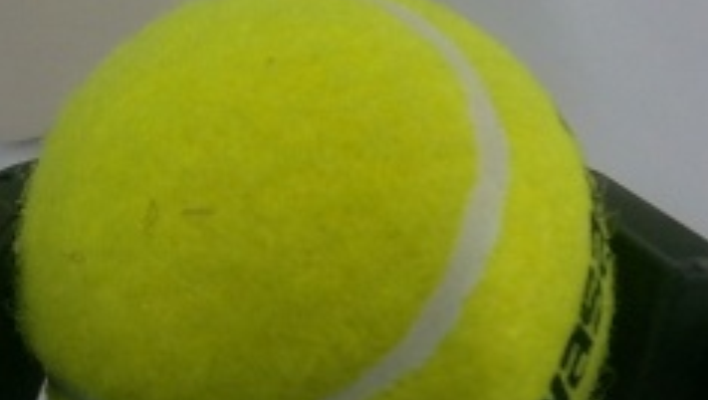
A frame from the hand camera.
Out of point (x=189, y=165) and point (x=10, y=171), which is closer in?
point (x=189, y=165)
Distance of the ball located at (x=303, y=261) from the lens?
around 6.3 centimetres
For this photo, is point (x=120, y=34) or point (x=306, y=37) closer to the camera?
point (x=306, y=37)
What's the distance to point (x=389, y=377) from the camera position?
around 6.2 centimetres
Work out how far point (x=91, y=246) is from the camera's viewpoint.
around 6.4 centimetres
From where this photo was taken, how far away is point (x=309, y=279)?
around 6.2 centimetres
